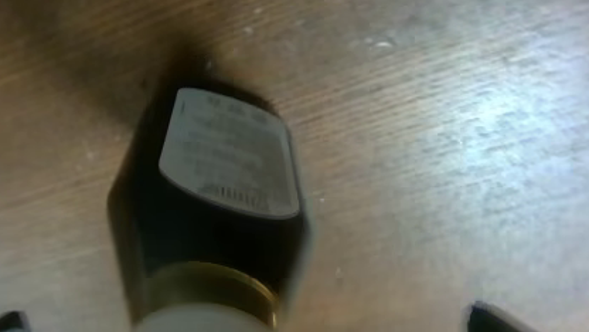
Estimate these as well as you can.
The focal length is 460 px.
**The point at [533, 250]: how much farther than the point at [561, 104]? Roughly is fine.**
4 cm

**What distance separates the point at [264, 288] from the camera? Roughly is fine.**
9 cm

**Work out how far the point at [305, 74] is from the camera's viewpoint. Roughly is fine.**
15 cm

